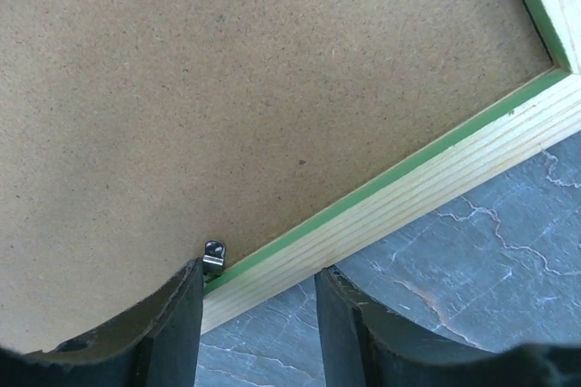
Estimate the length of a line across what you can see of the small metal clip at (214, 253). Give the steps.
Physical span ≈ 1.5 cm
Edges: (211, 275), (216, 240)
Span in the image = √((216 − 211)² + (275 − 240)²) = 35 px
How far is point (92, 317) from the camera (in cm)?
18.8
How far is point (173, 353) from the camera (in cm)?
9.0
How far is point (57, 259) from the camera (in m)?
0.168
